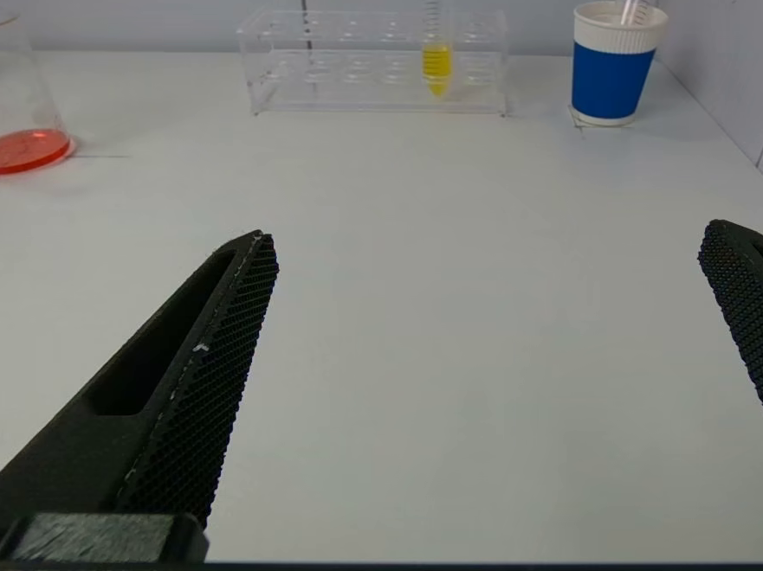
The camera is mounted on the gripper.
true width of the paper cup = 2.5 in
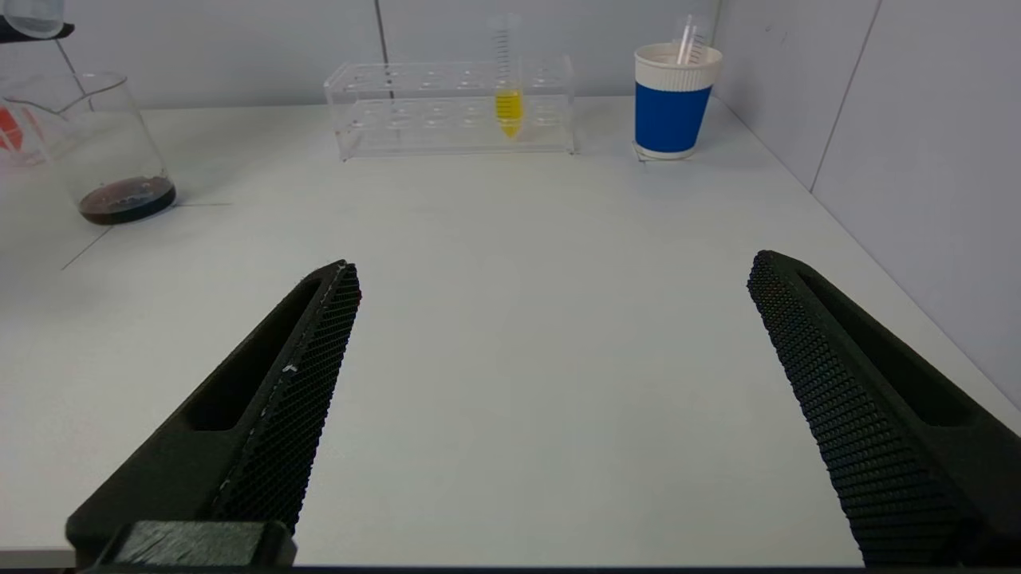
true width of the cup at pixel [672, 84] = 2.5 in
